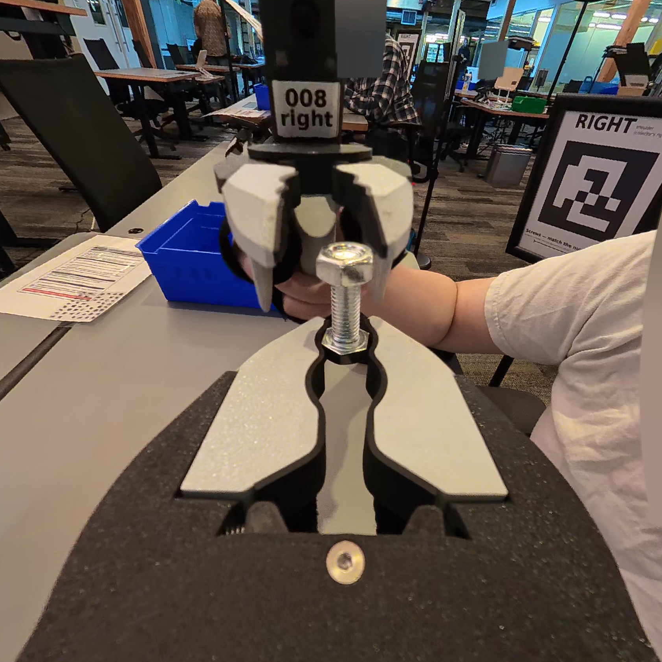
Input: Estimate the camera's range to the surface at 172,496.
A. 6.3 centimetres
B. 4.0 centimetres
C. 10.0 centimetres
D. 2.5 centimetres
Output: A. 6.3 centimetres
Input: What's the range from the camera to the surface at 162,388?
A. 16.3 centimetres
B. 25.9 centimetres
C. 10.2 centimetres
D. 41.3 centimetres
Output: D. 41.3 centimetres
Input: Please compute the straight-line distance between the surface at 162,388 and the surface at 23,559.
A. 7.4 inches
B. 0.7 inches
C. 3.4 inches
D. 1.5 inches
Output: A. 7.4 inches
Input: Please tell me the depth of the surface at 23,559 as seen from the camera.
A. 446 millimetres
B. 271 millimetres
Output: B. 271 millimetres
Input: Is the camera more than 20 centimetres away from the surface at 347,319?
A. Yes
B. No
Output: B. No
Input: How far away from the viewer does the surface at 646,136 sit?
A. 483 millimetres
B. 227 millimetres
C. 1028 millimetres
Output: A. 483 millimetres
